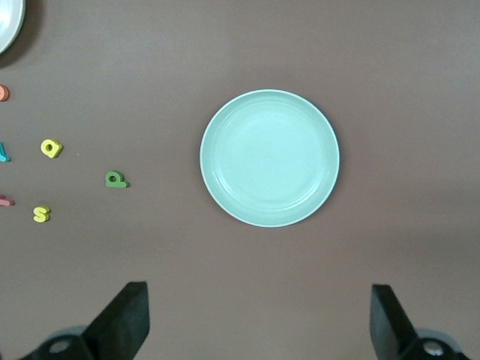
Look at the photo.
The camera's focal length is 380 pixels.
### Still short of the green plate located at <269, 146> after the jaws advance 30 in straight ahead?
No.

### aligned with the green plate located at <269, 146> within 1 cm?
No.

